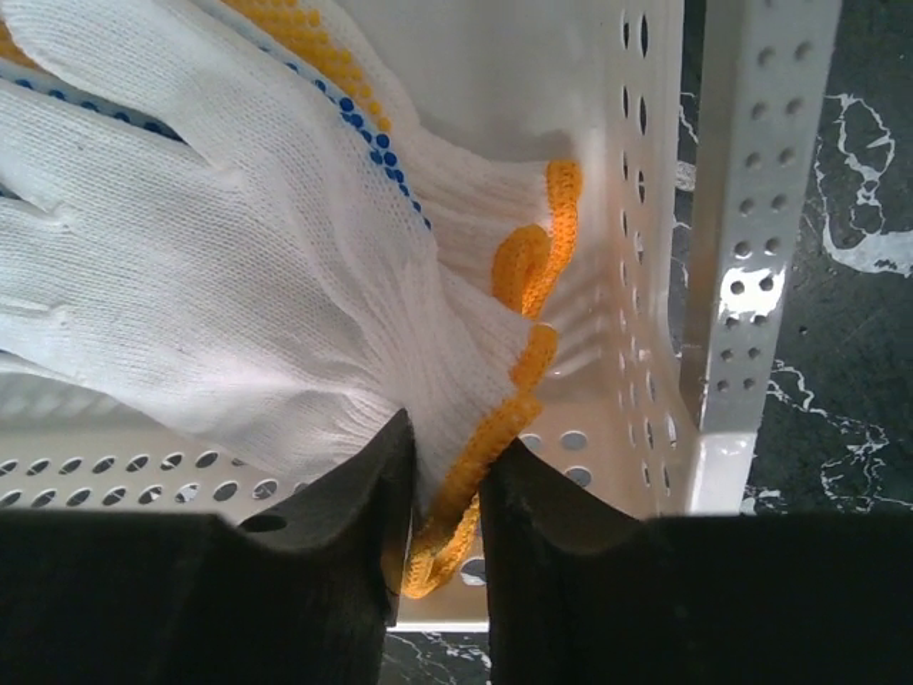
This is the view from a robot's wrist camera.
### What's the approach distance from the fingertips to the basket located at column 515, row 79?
about 66 mm

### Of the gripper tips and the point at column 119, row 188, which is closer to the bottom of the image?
the gripper tips

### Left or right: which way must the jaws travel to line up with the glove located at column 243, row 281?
left

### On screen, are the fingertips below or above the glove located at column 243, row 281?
below

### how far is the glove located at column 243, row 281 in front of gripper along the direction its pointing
about 25 mm

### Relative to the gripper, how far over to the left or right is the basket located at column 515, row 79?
right: 17 mm

